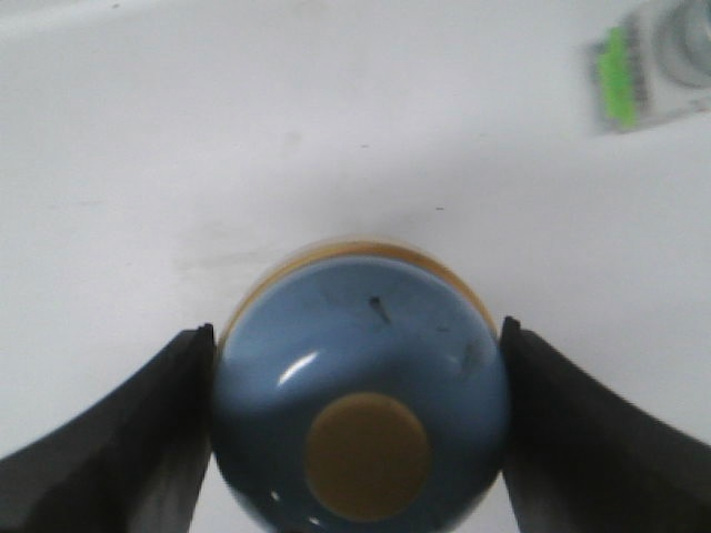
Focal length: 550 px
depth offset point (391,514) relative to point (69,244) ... -0.121 metres.
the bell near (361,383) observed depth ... 0.085 metres.
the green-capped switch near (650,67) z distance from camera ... 0.175 metres.
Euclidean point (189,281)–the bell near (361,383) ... 0.138 metres.
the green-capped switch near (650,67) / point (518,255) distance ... 0.077 metres.
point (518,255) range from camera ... 0.212 metres.
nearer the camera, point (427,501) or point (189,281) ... Point (427,501).
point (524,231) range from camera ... 0.212 metres.
